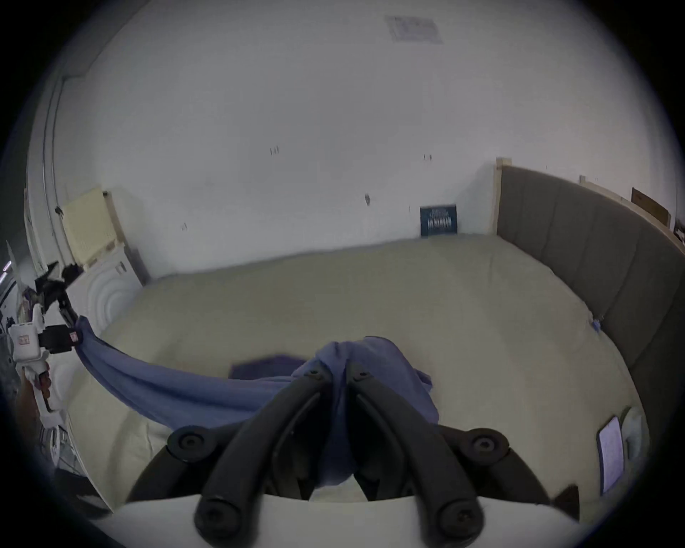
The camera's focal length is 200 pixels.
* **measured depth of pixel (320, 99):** 58.3 centimetres.
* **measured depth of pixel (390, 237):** 85.9 centimetres.
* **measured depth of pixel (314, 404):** 7.2 centimetres.
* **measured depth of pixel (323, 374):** 9.1 centimetres.
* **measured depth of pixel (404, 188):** 75.5 centimetres.
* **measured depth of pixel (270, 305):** 57.0 centimetres.
